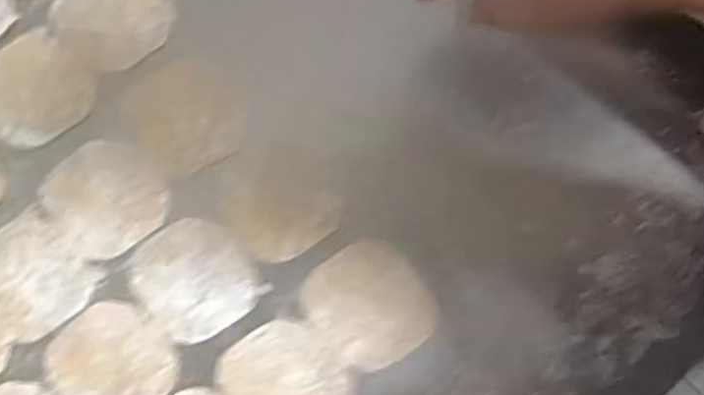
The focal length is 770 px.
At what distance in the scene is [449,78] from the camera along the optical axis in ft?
1.859

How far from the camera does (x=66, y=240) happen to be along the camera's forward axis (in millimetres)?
543

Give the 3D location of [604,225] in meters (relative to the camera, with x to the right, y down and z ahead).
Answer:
(0.173, 0.019, 0.527)

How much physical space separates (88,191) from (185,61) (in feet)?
0.386

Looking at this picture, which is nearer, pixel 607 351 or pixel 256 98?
pixel 607 351

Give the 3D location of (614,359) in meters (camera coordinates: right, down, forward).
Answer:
(0.174, 0.107, 0.508)

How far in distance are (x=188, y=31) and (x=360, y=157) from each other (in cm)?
16.3

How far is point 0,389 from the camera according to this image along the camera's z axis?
525 millimetres

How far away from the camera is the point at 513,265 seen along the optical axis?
52.5 cm

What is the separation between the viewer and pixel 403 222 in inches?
21.01

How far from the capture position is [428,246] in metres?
0.530

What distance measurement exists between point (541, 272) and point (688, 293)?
9.8cm

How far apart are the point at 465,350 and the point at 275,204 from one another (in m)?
0.164

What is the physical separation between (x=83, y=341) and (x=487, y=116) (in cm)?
32.4

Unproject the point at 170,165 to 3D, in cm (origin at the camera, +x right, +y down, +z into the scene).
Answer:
(-12.9, -2.3, 54.9)

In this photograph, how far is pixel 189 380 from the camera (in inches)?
20.41

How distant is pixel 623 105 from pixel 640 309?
0.146m

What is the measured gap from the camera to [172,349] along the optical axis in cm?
52.5

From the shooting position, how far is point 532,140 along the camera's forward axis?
0.548m
